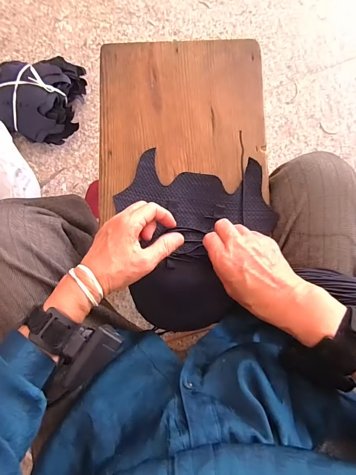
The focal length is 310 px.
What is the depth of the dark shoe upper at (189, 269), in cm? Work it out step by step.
Endpoints: (153, 148), (154, 327)
Physical span: about 23.8 cm
Span in pixels = sqrt((154 - 153)^2 + (327 - 148)^2) = 179 px
Depth = focal length * physical span / span in pixels = 310 * 23.8 / 179 = 41.2 cm
